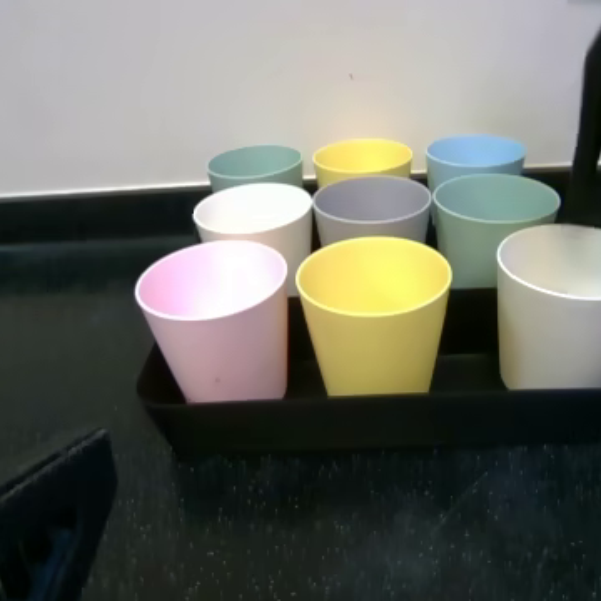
Q: Is the 5in opening of the gripper too small for the pink cup at (x=216, y=318)?
A: no
Q: Looking at the picture, would you say the tray at (x=388, y=424) is left or right of the cream cup at (x=575, y=304)?
A: left
Q: The tray at (x=388, y=424) is where the pink cup at (x=216, y=318) has to end up. Which way does it move, left or right?
A: right
Q: In this photo, which way must the pink cup at (x=216, y=318) travel vertically to reach the tray at (x=388, y=424): up or down?
A: down
Q: To reach the tray at (x=388, y=424), which vertical direction in the picture must the cream cup at (x=575, y=304) travel?
A: down
